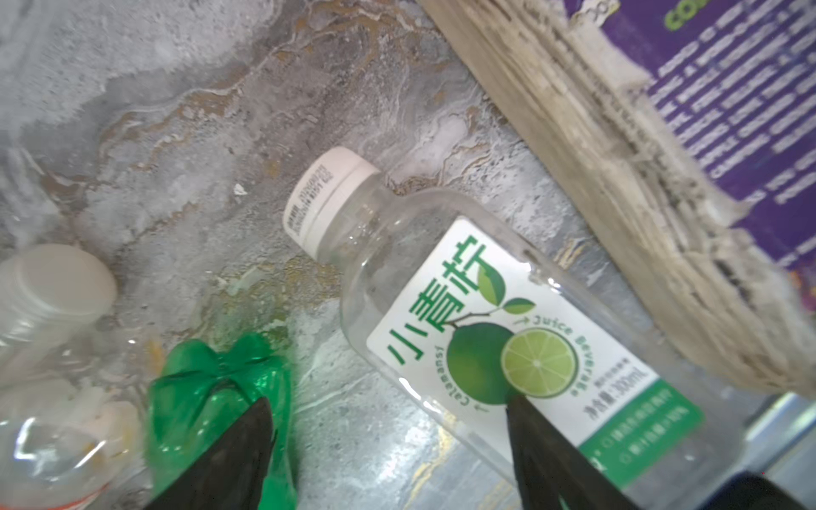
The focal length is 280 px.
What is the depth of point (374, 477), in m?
0.151
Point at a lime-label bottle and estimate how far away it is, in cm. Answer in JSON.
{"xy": [508, 344], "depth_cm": 9.1}
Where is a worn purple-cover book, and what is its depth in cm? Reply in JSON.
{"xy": [619, 176], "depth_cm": 9.5}
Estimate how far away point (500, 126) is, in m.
0.124
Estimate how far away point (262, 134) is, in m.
0.139
